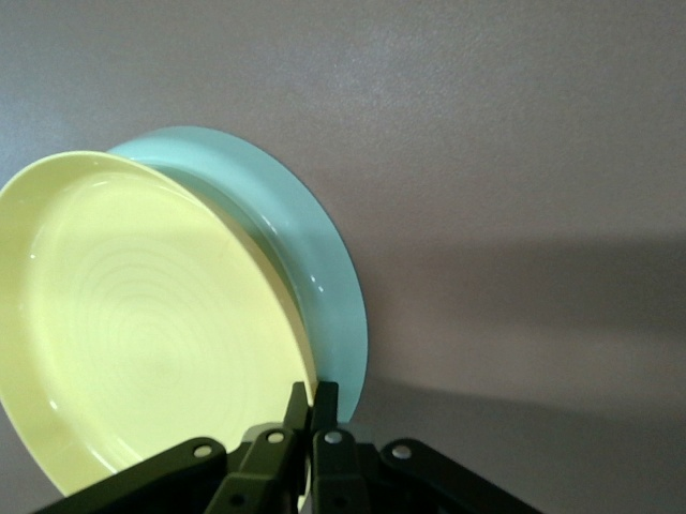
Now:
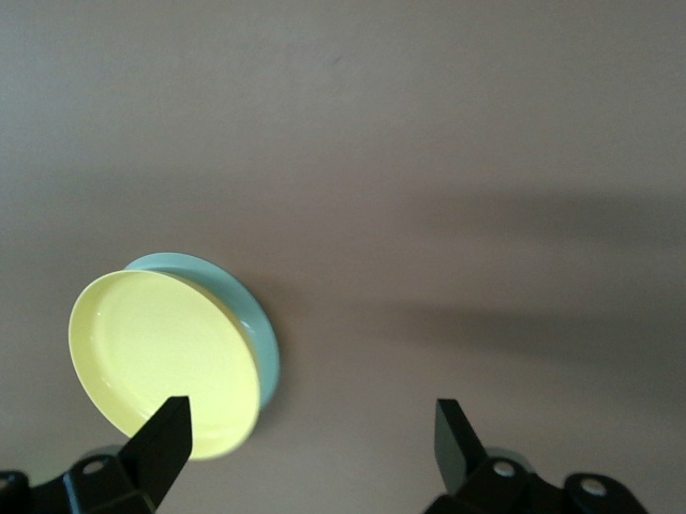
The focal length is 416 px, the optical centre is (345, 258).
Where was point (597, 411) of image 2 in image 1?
out of view
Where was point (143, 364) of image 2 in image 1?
[106, 337]
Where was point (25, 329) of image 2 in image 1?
out of view
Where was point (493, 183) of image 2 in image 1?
out of view
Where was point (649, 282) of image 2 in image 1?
out of view
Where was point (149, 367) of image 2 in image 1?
[116, 343]
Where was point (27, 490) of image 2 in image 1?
on the gripper
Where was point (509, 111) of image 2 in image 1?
out of view
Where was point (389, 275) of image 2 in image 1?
[619, 76]
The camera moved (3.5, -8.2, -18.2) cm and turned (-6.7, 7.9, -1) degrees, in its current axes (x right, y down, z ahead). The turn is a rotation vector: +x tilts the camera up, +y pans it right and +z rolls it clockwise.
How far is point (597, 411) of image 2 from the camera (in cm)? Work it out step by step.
Same point in image 1: out of view, so can't triangulate
Estimated depth ≈ 30.1 cm
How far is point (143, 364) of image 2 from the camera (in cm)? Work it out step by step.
Same point in image 1: (106, 337)
Lens distortion: small
Corrected for the turn = (106, 337) rotated by (6.7, -7.9, 1) degrees = (26, 288)
Disparity in x = 26 - 143 = -117 px
Pixels from centre = 26 - 345 = -319 px
Depth = (focal length * move right - pixels from centre * move ahead) / disparity = (416 * 3.5 - (-319) * (-18.2)) / (-117) = (1456 - 5805.8) / (-117) = -4349.8 / (-117) = 37.2 cm
